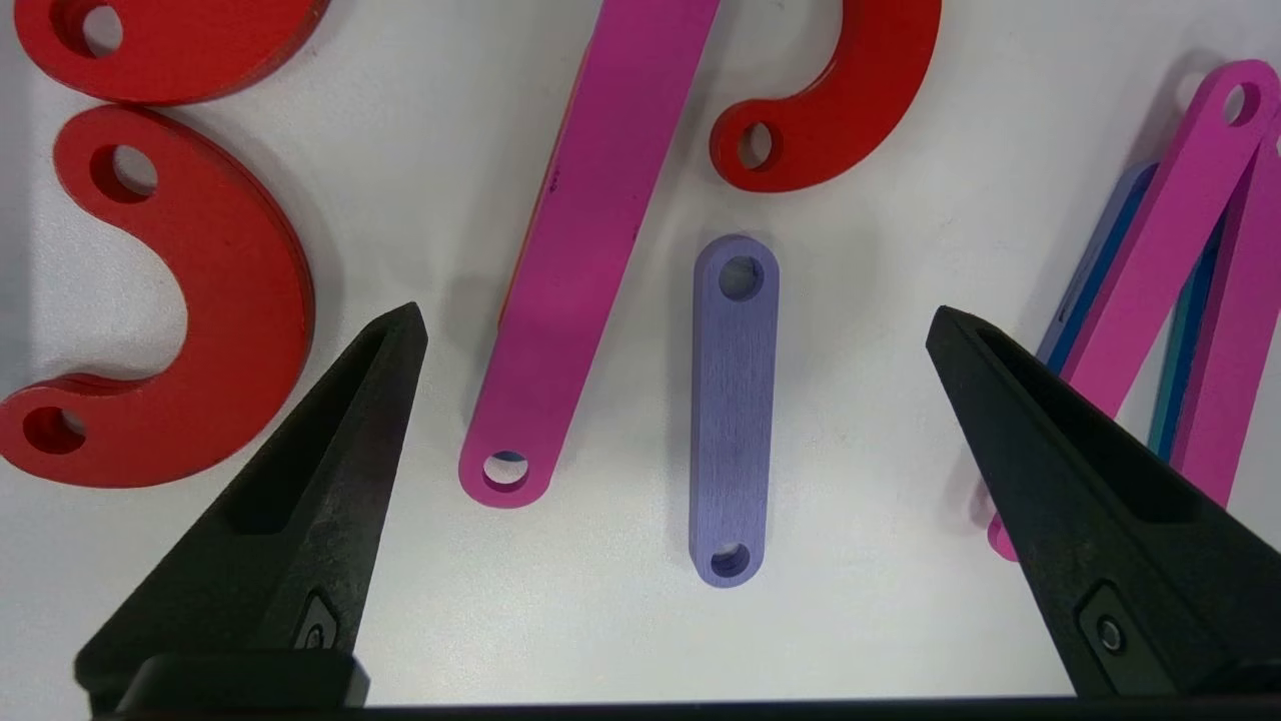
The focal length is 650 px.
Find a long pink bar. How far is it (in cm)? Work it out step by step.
Position in the image: (643, 56)
Edge pixels: (530, 228), (626, 261)
Span in the image = √((626 − 530)² + (261 − 228)²) = 102 px
True span ≈ 1.9 cm
Depth = focal length × true span ÷ span in the image = 650 × 1.9 ÷ 102 = 12.1 cm
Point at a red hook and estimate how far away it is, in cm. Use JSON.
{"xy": [829, 123], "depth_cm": 13.2}
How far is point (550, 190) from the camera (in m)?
0.120
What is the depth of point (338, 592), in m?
0.082
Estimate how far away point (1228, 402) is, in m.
0.175
